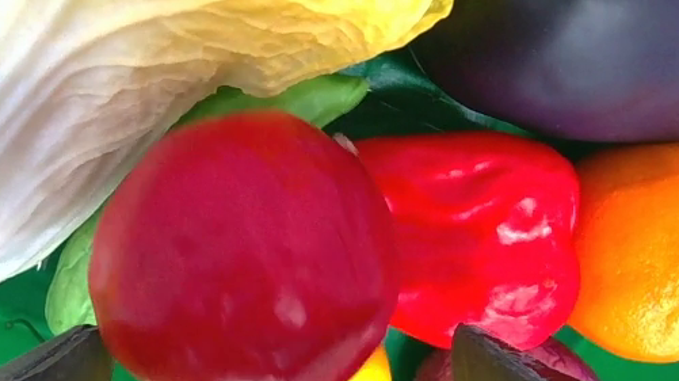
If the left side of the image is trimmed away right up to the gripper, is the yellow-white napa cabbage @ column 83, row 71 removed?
Yes

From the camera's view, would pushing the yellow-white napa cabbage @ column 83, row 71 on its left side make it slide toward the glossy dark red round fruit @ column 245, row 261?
Yes

